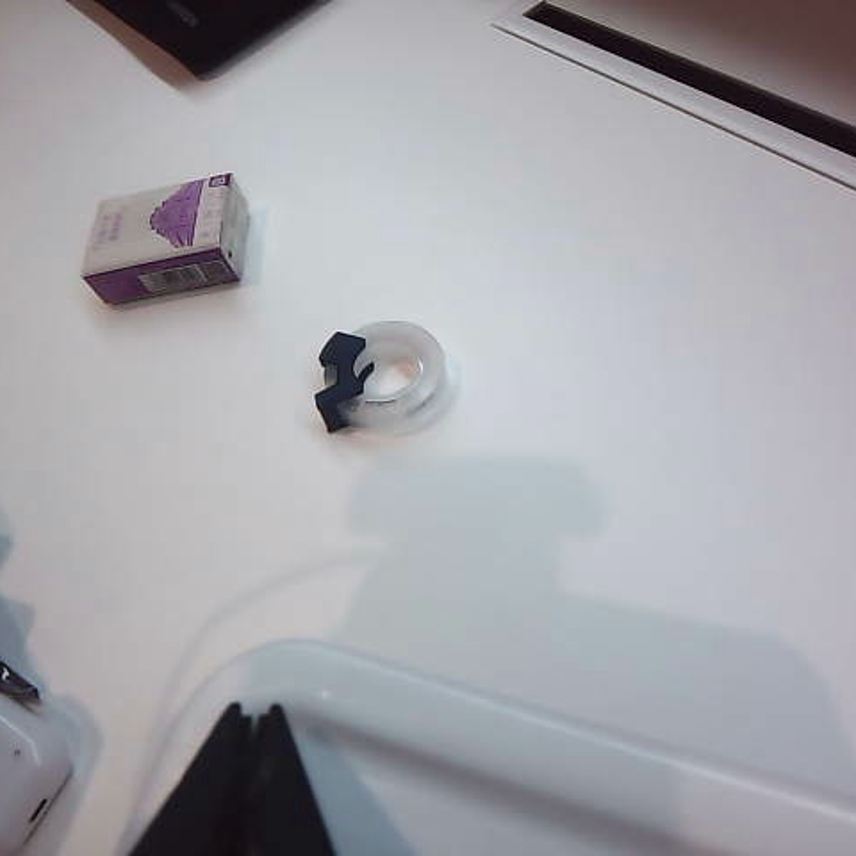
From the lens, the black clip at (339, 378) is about 0.32 meters away.
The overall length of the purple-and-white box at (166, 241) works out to 0.08 meters.
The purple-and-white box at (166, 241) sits 0.39 meters from the camera.
